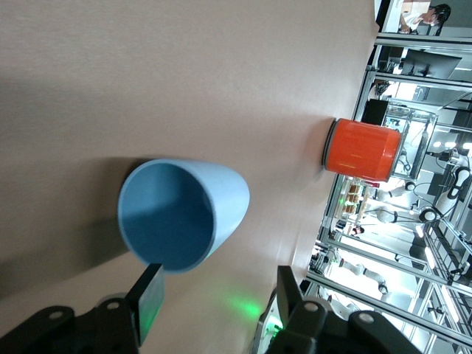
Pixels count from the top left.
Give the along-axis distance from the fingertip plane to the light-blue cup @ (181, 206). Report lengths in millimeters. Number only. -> 101
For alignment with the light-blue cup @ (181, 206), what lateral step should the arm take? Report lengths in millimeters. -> left: 42
